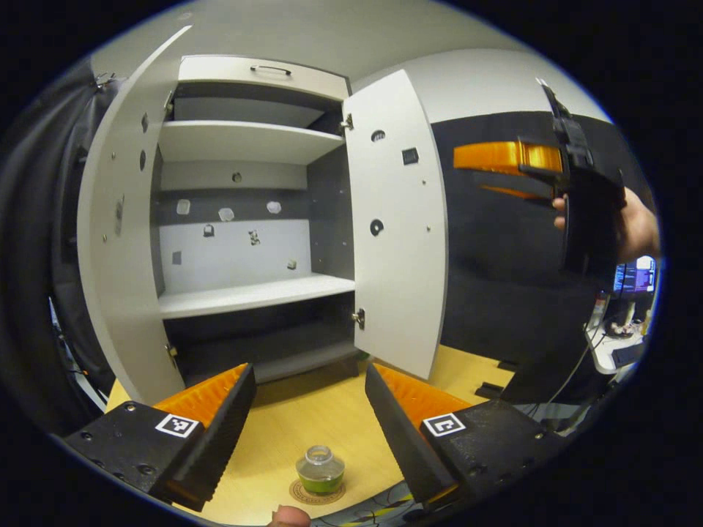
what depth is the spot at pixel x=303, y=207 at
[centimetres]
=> 76.9 centimetres
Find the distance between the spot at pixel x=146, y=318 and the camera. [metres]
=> 0.227 metres
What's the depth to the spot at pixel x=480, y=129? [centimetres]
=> 106.4 centimetres
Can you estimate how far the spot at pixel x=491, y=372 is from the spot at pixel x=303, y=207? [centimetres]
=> 88.3 centimetres
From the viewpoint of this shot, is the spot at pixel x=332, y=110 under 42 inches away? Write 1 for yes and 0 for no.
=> 1
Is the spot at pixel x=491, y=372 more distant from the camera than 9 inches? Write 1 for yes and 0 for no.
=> 1
